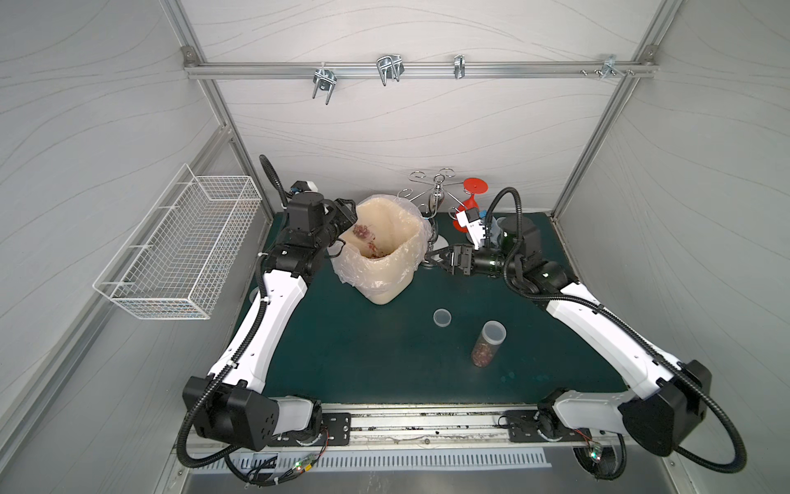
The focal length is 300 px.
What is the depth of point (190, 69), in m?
0.786
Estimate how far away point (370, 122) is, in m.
0.962
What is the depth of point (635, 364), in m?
0.429
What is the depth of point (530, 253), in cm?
55.8
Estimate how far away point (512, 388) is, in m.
0.831
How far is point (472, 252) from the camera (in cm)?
62.4
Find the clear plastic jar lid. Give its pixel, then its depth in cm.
(442, 318), 94.7 cm
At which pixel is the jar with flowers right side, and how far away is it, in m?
(493, 332), 0.741 m
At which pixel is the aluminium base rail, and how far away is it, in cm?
(504, 426), 75.1 cm
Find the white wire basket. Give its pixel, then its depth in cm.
(178, 261), 69.9 cm
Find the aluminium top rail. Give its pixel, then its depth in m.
(382, 71), 0.777 m
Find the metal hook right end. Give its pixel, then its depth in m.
(609, 63), 0.780 m
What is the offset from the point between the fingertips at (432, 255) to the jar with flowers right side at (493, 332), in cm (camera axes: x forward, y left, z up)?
4.2, -15.6, -19.3
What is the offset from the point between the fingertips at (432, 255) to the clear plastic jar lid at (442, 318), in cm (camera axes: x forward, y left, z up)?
24.8, -5.5, -20.9
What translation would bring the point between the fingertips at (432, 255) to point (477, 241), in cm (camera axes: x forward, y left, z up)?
-5.3, -9.2, 3.2
